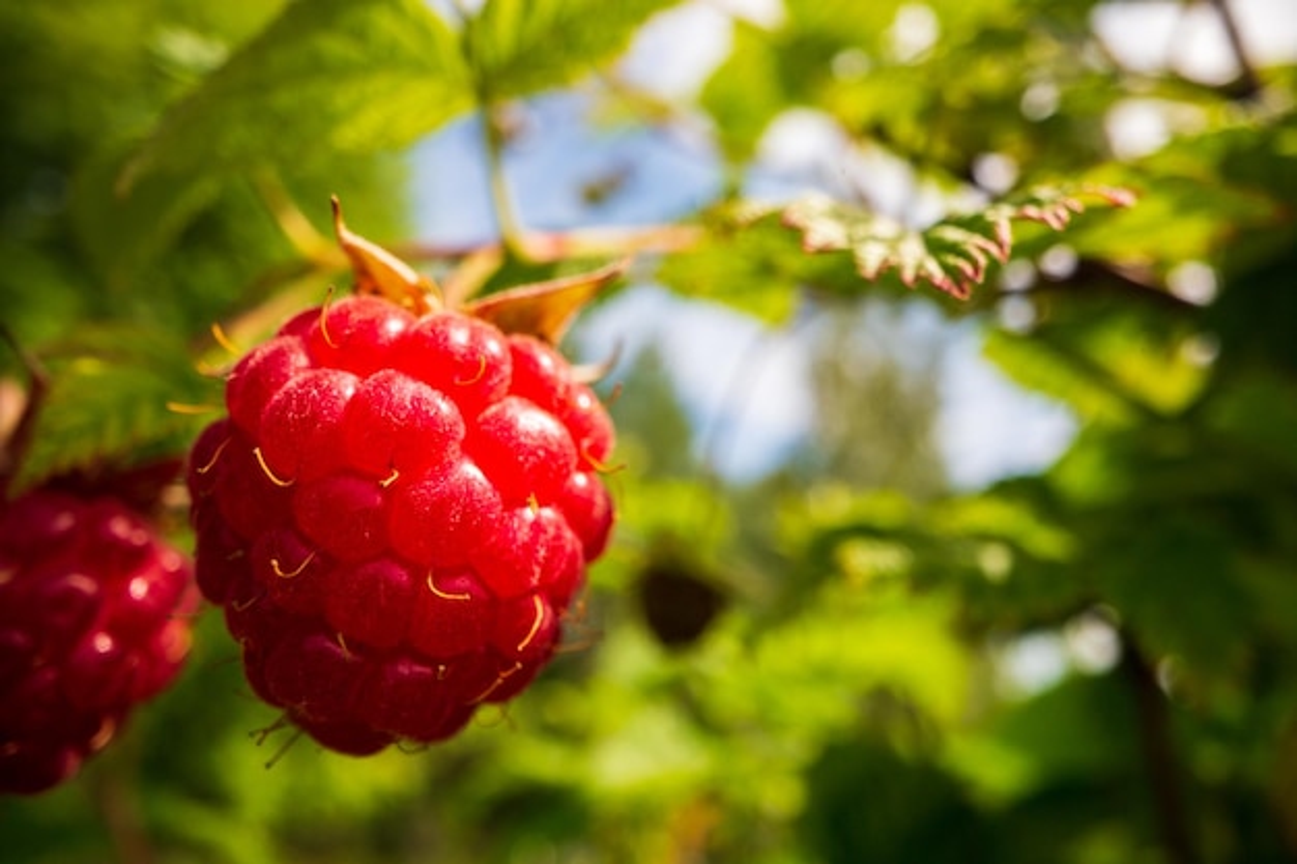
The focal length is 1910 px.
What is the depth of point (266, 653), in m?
0.081
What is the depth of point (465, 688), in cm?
8.2
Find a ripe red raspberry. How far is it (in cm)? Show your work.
Position in the image: (396, 514)
Endpoints: (330, 746), (458, 315)
Span in the image = √((458 − 330)² + (746 − 315)²) = 450 px
True span ≈ 1.9 cm
Depth = focal length × true span / span in the image = 1910 × 1.9 / 450 = 8.1 cm
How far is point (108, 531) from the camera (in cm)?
9.5
